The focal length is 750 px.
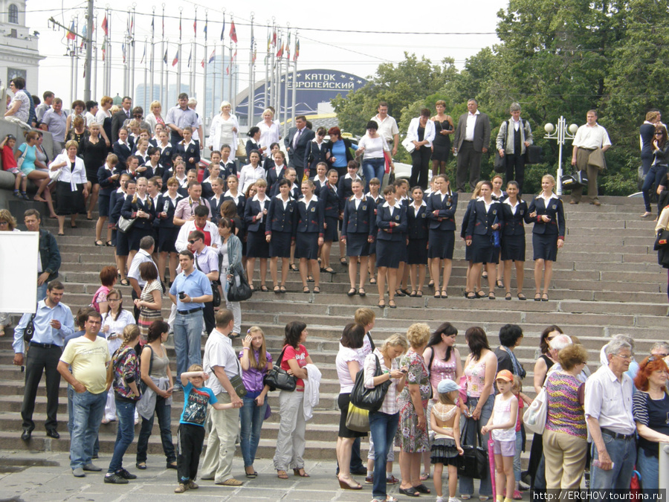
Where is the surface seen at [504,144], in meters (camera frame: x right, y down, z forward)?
(3.44, -2.15, 15.23)

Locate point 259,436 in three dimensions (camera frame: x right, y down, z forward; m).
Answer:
(-0.83, 2.07, 8.38)

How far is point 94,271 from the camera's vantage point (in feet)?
42.7

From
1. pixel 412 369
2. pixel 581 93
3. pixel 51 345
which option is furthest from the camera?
pixel 581 93

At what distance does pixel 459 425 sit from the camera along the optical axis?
7.30 metres

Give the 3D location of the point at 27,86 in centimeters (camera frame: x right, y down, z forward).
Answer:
(-2949, -1580, 7238)

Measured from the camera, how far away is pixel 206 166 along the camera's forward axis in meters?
16.1

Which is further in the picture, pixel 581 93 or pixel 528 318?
pixel 581 93

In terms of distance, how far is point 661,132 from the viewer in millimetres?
14711

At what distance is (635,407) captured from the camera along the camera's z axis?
6.46 meters

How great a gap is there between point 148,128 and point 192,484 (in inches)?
425

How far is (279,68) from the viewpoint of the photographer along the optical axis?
44844 millimetres

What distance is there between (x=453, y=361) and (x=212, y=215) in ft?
20.8

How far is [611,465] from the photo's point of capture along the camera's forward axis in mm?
6270

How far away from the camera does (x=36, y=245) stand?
20.7ft

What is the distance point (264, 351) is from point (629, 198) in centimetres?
1177

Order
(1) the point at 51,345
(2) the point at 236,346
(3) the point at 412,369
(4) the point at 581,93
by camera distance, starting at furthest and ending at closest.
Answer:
(4) the point at 581,93 > (2) the point at 236,346 > (1) the point at 51,345 > (3) the point at 412,369

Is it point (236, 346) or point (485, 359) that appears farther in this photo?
point (236, 346)

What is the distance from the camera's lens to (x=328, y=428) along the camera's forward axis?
9.12 meters

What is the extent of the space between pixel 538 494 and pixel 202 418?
3299 mm

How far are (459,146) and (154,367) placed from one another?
9.70m

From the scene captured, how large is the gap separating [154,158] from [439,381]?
8.39m

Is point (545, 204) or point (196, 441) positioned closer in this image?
point (196, 441)
